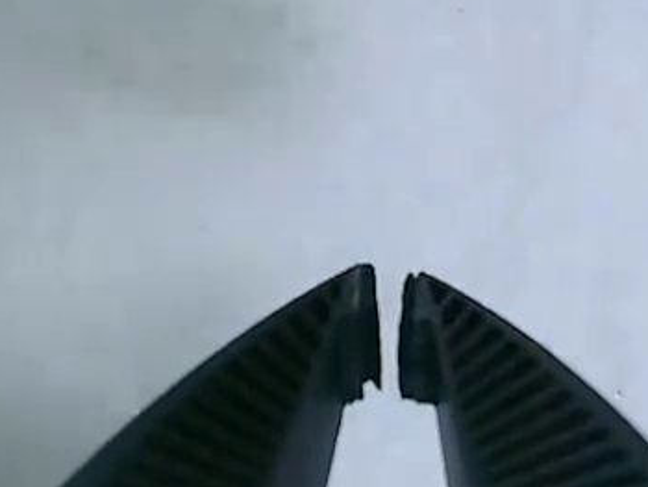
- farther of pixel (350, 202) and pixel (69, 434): pixel (69, 434)
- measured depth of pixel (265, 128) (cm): 17.4
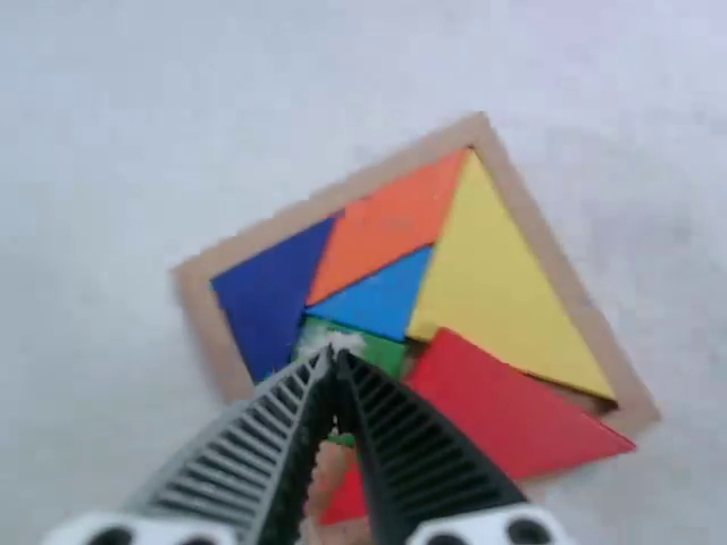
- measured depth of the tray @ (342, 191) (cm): 18.7
